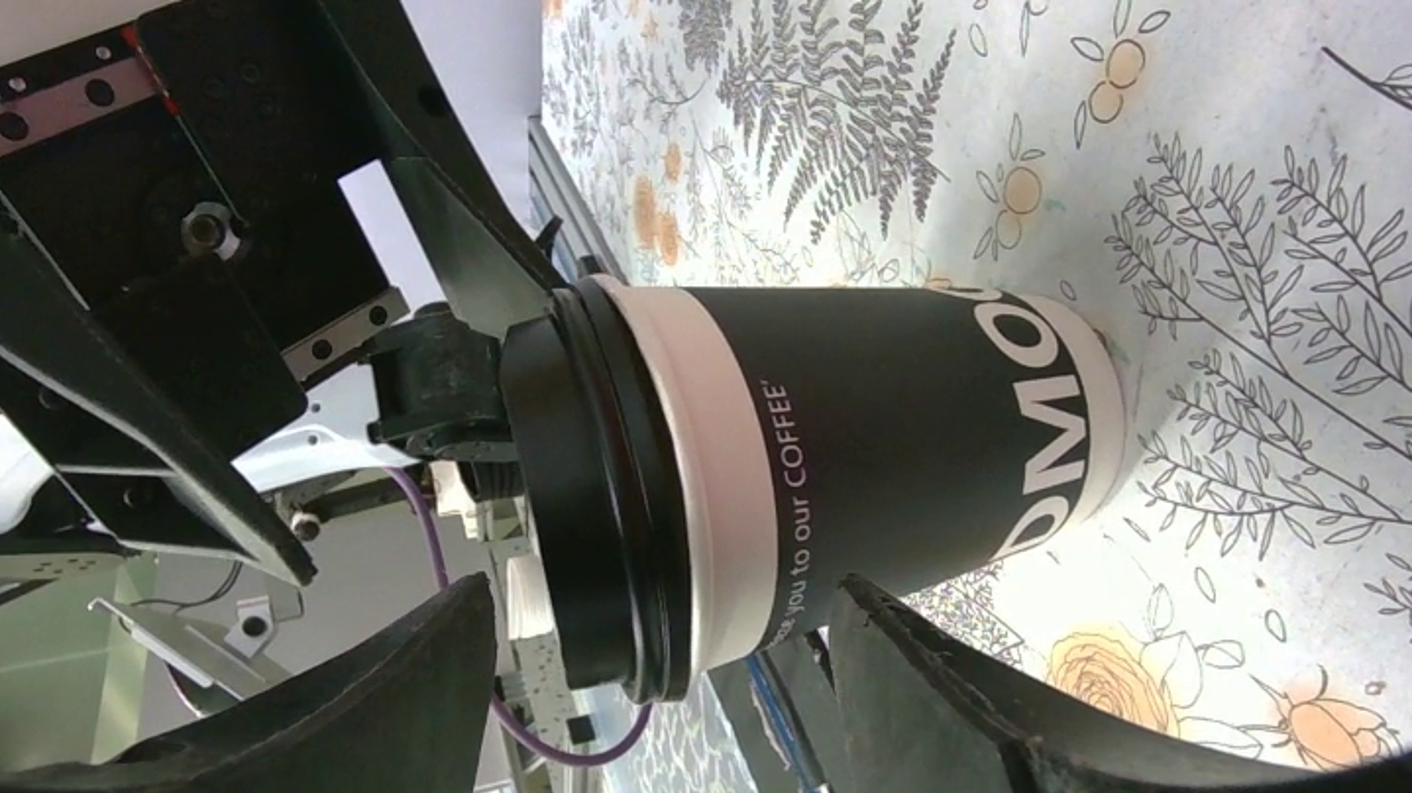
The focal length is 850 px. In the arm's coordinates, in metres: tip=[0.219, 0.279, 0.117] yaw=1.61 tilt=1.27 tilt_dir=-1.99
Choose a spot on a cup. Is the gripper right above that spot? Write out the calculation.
Cup: at (867, 452)
Going straight down, the gripper lands at: (661, 585)
Offset right in the picture ≈ -0.005 m (as if seen from straight overhead; perspective puts the point's pixel right of the landing spot)
Offset up in the picture ≈ 0.016 m
Picture right, in the arm's axes = (cos(yaw), sin(yaw)) = (cos(1.61), sin(1.61)) = (-0.039, 0.999)
Picture up, in the arm's axes = (-sin(yaw), cos(yaw)) = (-0.999, -0.039)
Move = offset right × picture right + offset up × picture up = -0.005 × (-0.039, 0.999) + 0.016 × (-0.999, -0.039) = (-0.016, -0.006) m
Goal = tip + move = (0.219, 0.279) + (-0.016, -0.006) = (0.203, 0.273) m
Distance to move = √((-0.016)² + (-0.006)²) = 0.017 m
Lined up (within 0.02 m)? 0.017 < 0.02, so yes
